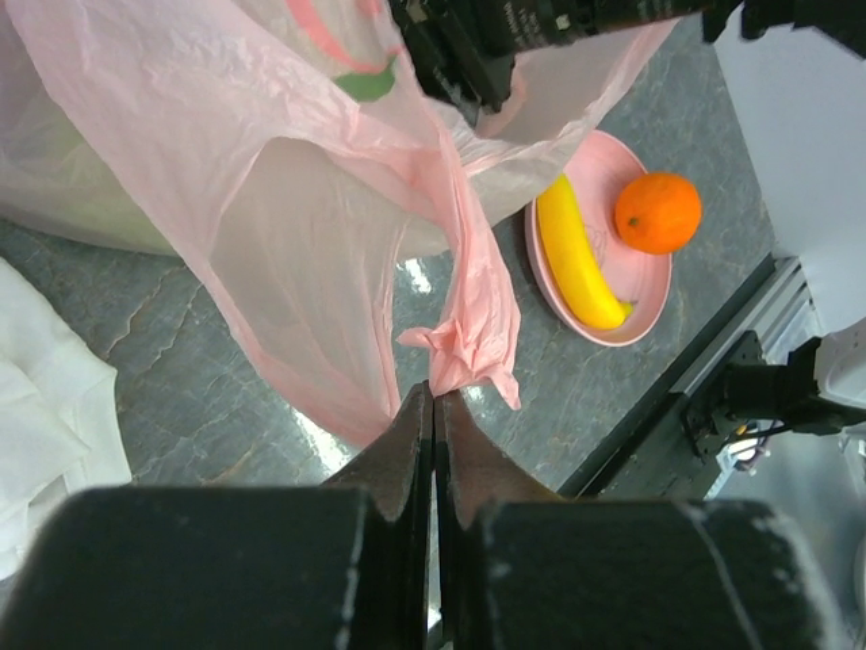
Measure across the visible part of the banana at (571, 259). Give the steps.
True size ≈ 3.7 cm
Edge pixels: (550, 270), (590, 250)
Size in the image = √((590 − 550)² + (270 − 250)²) = 45 px
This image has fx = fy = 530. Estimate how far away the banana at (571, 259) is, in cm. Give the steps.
Distance = focal length × true size / size in the image = 530 × 3.7 / 45 = 43.6 cm
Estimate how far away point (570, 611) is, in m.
0.029
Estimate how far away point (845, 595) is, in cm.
77.4
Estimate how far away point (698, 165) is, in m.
0.645
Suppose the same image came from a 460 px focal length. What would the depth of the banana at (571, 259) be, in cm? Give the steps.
Distance = focal length × true size / size in the image = 460 × 3.7 / 45 = 37.8 cm
